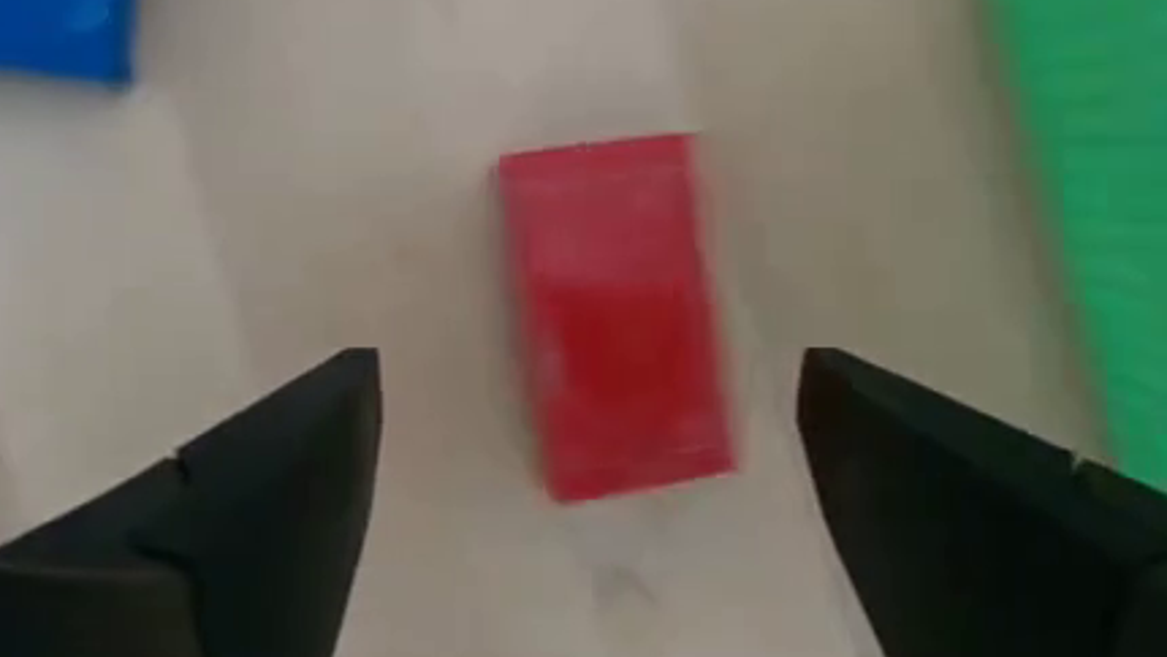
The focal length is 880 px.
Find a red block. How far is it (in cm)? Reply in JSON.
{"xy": [620, 313], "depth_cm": 15.3}
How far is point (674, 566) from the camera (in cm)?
17.2
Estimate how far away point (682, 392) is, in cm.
15.4
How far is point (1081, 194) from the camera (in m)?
0.160
